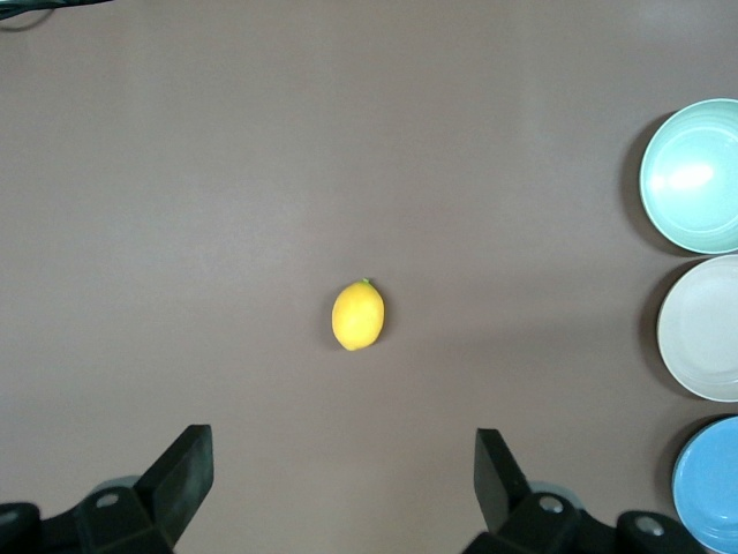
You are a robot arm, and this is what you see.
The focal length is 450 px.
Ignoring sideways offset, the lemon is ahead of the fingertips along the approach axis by 390 millimetres.
